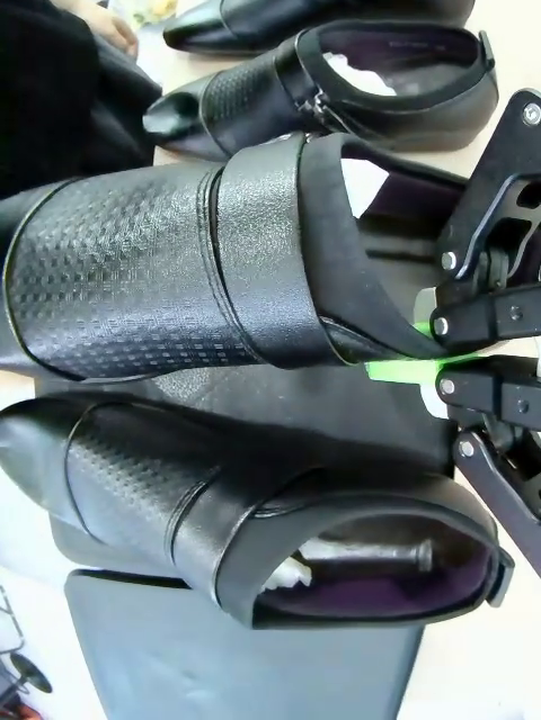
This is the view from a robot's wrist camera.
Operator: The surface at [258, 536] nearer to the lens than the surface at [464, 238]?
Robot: no
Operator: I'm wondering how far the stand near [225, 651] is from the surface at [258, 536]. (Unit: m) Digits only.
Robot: 0.176
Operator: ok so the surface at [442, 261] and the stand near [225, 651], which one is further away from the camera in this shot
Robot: stand near [225, 651]
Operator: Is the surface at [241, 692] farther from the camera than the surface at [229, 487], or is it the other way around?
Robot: surface at [241, 692]
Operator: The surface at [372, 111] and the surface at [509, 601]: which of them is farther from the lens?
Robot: surface at [509, 601]
